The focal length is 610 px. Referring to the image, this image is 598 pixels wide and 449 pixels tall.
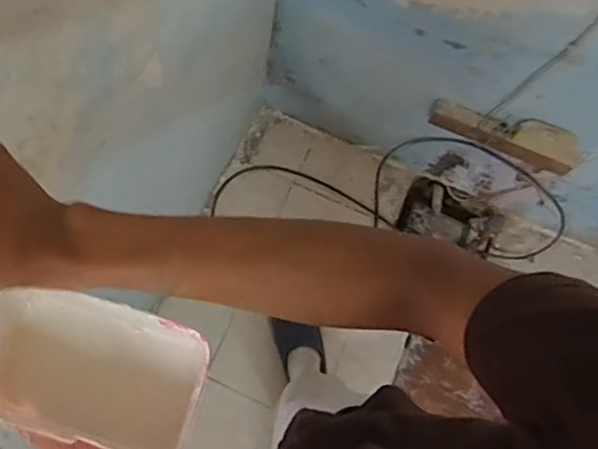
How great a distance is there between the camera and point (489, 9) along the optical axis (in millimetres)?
1267

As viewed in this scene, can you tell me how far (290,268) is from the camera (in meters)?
0.409

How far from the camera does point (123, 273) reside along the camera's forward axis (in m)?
0.376

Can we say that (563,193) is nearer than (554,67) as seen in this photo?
No

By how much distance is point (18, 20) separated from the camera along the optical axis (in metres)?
0.509

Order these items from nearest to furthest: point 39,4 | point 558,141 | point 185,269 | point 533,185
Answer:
point 185,269
point 39,4
point 558,141
point 533,185

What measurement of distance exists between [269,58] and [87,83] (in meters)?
1.013

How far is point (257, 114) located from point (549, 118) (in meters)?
0.770

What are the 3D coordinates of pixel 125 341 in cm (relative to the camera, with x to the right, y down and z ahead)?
(-16.0, 10.5, 55.5)

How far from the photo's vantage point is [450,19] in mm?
1336

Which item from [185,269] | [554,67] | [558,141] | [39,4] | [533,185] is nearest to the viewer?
[185,269]

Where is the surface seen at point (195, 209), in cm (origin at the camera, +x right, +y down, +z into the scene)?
(-29.6, -4.5, 169.8)

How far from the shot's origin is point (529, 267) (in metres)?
1.917

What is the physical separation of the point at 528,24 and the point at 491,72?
175 millimetres

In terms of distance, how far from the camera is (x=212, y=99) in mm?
1638

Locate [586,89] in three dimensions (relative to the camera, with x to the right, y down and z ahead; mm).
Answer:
(611, -298, 1384)

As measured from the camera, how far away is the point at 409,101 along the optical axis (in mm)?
1645

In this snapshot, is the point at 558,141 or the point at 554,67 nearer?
the point at 554,67

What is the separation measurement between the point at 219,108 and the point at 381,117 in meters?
0.462

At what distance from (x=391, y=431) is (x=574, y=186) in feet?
4.506

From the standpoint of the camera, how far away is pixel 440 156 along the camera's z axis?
1827 mm

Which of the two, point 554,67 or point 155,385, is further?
point 554,67

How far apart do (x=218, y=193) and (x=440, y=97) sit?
2.191 feet
